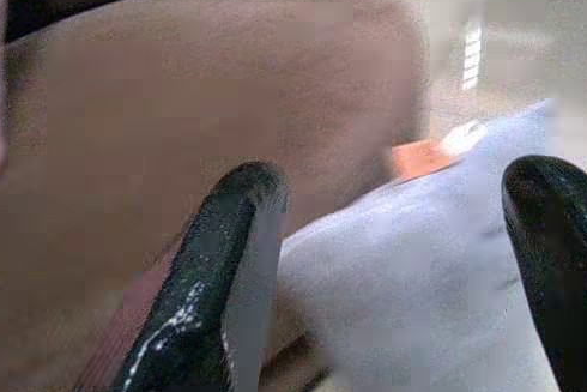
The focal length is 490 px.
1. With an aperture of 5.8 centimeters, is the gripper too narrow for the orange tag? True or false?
False
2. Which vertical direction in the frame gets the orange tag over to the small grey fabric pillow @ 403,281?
Down
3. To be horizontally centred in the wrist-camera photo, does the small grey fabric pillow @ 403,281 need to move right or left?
Left
